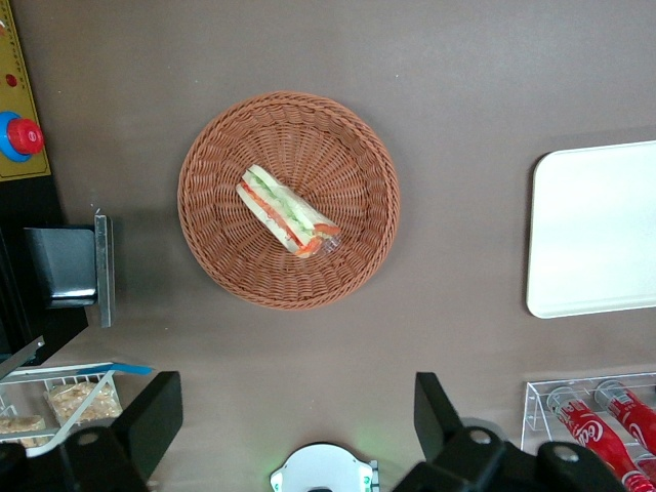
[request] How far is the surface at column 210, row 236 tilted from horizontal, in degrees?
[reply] 57°
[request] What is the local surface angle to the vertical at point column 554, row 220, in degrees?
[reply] 89°
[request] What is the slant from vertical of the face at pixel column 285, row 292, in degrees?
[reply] 38°
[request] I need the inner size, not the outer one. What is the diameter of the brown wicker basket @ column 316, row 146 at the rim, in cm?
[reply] 27.3 cm
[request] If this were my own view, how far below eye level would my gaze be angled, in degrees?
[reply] 72°
